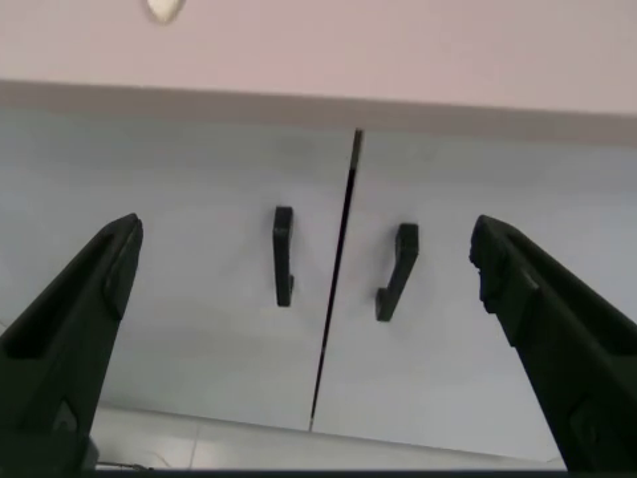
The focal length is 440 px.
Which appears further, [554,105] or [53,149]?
[53,149]

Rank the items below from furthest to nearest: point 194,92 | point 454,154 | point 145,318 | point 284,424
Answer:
point 284,424 > point 145,318 > point 454,154 > point 194,92

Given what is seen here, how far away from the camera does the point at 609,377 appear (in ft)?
0.25

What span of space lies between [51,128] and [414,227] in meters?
0.24

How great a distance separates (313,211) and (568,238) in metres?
0.17

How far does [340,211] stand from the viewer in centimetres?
29.4

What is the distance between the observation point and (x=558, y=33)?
237 millimetres

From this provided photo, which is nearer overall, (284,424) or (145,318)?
(145,318)

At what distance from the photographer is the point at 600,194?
26.7cm

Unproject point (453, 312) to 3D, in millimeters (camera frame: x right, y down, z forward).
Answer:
(113, 63, 382)

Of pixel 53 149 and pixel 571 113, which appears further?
pixel 53 149

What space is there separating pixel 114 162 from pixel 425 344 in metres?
0.32

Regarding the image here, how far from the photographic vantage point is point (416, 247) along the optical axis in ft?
0.95

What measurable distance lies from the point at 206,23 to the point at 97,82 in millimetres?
70

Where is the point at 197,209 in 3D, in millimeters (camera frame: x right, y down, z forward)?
(-87, -21, 301)

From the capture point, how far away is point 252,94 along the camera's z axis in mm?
204

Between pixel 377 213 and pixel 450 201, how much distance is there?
45 mm

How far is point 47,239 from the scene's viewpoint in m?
0.34

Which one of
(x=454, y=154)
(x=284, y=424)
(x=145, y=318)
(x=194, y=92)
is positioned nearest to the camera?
(x=194, y=92)

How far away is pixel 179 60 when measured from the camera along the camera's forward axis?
0.21 meters

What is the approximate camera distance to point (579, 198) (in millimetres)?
271

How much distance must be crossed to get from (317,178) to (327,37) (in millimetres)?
81

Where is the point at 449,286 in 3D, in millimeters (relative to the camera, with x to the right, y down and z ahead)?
(101, 37, 350)
